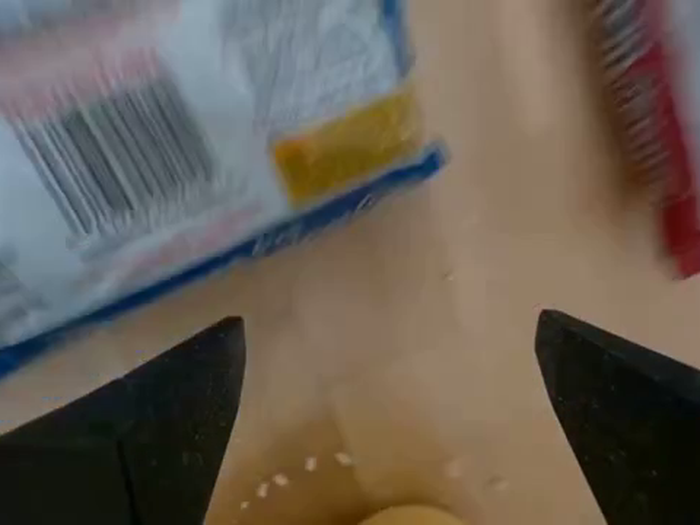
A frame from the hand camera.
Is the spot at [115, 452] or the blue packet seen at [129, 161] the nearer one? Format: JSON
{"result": "spot at [115, 452]"}
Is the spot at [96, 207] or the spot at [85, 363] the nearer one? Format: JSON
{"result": "spot at [96, 207]"}
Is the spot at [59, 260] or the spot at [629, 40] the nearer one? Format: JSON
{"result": "spot at [59, 260]"}
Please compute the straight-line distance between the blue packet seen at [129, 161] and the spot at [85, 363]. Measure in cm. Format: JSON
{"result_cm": 6.5}
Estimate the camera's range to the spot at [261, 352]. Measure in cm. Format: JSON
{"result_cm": 13.7}
